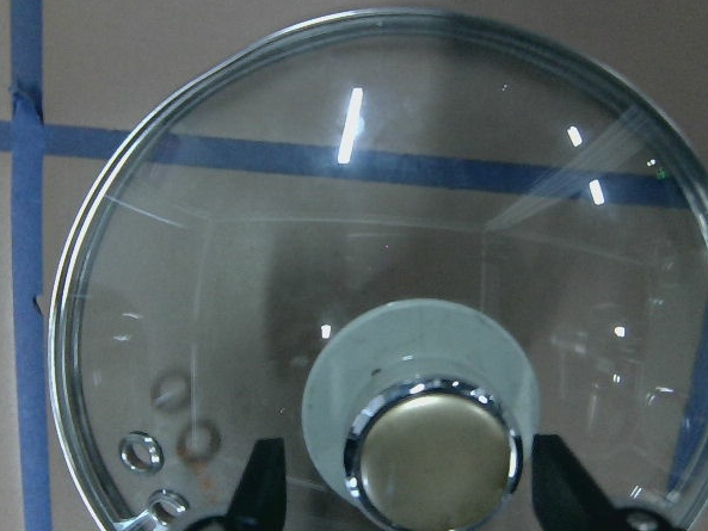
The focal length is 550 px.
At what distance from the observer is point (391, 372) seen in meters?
0.144

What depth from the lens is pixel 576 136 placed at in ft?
0.598

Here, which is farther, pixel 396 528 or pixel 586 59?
pixel 586 59

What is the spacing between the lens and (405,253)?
0.190 meters

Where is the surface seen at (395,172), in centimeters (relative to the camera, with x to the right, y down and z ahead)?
(1.4, -3.1, 18.4)

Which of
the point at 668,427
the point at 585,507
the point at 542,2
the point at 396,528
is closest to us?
the point at 585,507

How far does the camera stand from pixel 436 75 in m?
0.178

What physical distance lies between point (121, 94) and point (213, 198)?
0.142 ft

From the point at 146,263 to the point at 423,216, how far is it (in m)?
0.095

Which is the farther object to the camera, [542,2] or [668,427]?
[668,427]

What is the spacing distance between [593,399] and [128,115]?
189 millimetres

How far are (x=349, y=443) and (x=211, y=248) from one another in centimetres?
8.5

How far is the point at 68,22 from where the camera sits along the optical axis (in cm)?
17.4

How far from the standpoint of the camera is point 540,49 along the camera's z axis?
0.176 meters

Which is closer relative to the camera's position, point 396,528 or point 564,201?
point 396,528

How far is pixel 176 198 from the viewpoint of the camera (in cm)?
18.5

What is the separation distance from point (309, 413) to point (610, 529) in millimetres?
89

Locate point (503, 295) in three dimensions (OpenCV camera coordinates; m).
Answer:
(0.052, 0.010, 0.193)

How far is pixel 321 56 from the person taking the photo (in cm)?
17.6

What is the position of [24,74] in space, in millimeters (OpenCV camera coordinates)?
(-105, -61, 177)

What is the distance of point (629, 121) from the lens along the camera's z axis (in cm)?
18.1

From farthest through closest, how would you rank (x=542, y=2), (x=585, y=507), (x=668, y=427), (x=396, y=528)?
(x=668, y=427) → (x=542, y=2) → (x=396, y=528) → (x=585, y=507)

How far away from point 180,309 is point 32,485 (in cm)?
8.8
